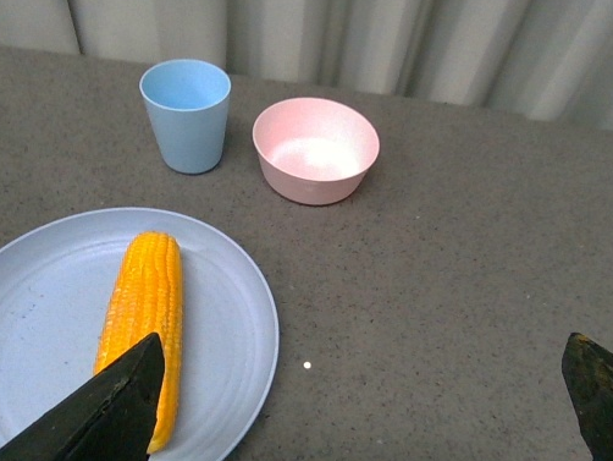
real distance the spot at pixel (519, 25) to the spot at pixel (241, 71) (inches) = 13.4
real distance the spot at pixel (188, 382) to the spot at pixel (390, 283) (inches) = 7.1
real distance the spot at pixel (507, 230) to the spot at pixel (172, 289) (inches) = 12.5
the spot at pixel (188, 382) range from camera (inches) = 12.7
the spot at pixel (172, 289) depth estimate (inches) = 13.2
